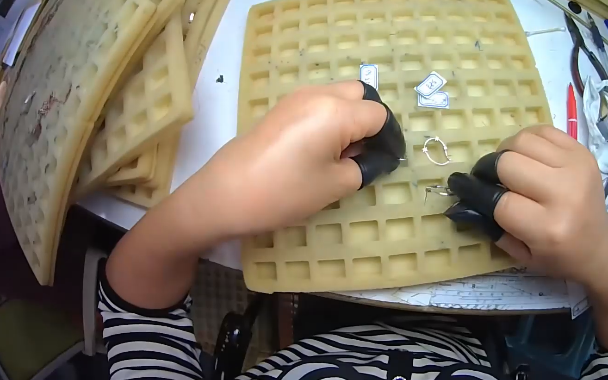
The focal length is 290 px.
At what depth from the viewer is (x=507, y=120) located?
179 millimetres

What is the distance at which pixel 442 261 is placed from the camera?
0.178 metres

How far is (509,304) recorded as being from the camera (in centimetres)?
17.3

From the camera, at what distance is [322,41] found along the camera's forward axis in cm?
21.4

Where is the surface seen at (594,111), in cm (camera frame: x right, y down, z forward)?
(27.4, -7.3, 15.6)

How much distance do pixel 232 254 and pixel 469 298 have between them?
19.6 cm

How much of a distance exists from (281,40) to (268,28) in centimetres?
2.2

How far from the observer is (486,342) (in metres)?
0.420

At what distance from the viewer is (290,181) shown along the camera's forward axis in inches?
5.06

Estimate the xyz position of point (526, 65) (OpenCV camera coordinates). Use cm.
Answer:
(19.0, -10.9, 17.4)

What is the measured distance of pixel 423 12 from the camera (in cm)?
19.7

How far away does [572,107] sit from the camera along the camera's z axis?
16.2 cm

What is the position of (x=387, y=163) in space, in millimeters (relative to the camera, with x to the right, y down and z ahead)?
(53, -17, 174)

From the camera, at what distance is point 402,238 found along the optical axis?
0.186m

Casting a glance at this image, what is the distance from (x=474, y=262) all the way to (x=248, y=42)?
261 millimetres
